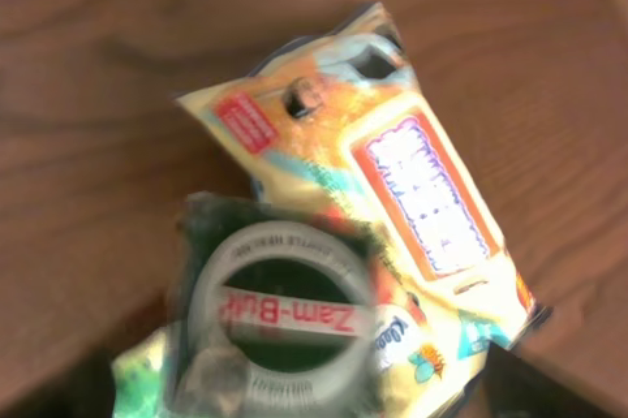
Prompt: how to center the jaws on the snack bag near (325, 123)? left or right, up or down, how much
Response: Shift it 1.7cm right and 3.1cm up.

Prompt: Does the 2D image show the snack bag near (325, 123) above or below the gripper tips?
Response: In the 2D image, the snack bag near (325, 123) is above the gripper tips.

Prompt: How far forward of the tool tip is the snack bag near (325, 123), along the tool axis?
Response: That'd be 14.0cm.

